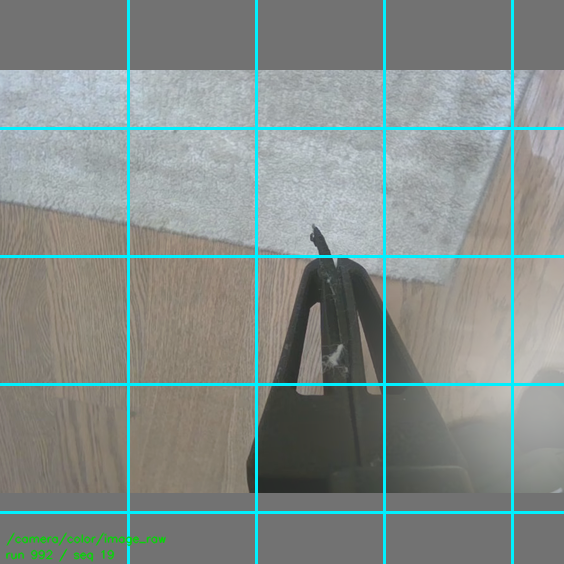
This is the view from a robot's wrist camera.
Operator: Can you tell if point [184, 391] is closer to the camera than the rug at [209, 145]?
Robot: no
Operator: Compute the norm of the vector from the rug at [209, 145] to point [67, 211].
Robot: 18.8 cm
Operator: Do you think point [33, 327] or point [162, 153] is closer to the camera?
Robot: point [162, 153]
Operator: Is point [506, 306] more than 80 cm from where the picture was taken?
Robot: no
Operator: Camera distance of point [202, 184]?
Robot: 46.1 cm
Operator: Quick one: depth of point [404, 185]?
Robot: 44.2 cm
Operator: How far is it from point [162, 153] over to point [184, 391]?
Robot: 32.3 cm
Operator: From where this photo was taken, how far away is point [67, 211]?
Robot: 48.7 cm
